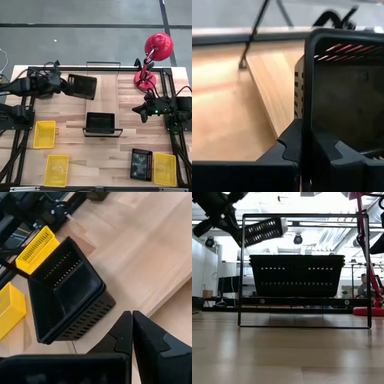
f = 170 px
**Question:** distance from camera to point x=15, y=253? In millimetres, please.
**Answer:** About 676 mm from the camera.

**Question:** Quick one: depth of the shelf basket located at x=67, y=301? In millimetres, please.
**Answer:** It's roughly 326 mm from the lens.

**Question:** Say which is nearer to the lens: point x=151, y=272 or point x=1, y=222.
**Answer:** Point x=151, y=272 is nearer.

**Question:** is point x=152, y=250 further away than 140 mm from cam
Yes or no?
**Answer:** yes

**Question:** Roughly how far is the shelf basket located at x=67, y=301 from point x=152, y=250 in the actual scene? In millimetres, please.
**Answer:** Roughly 175 mm in a straight line.

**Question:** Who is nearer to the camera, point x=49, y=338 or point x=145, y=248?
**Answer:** Point x=49, y=338, by the look of it.

